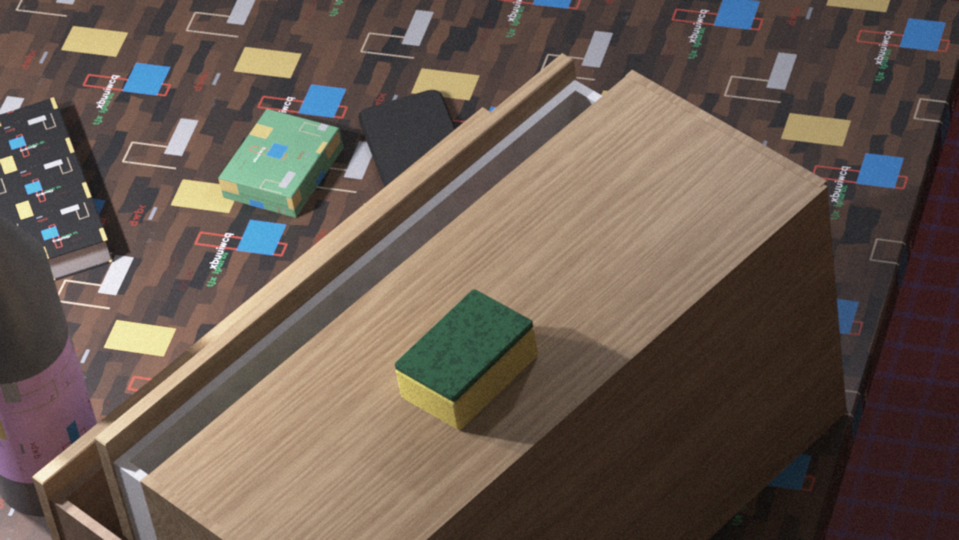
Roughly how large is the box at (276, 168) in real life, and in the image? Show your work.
Real size ≈ 8.9 cm
Edges: (252, 205), (309, 120)
Size in the image = √((309 - 252)² + (205 - 120)²) = 102 px
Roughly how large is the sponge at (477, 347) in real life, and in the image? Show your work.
Real size ≈ 9.4 cm
Edges: (417, 406), (515, 311)
Size in the image = √((515 - 417)² + (406 - 311)²) = 136 px
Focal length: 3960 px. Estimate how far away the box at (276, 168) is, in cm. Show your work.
Depth = focal length × real size / size in the image = 3960 × 8.9 / 102 = 345.5 cm
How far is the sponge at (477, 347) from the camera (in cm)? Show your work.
Depth = focal length × real size / size in the image = 3960 × 9.4 / 136 = 273.7 cm
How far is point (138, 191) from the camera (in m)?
3.28
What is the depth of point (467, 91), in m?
3.32
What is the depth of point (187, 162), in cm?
330.0
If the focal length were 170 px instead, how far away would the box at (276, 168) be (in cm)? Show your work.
Depth = focal length × real size / size in the image = 170 × 8.9 / 102 = 14.8 cm
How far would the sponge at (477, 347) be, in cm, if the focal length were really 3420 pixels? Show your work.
Depth = focal length × real size / size in the image = 3420 × 9.4 / 136 = 236.4 cm
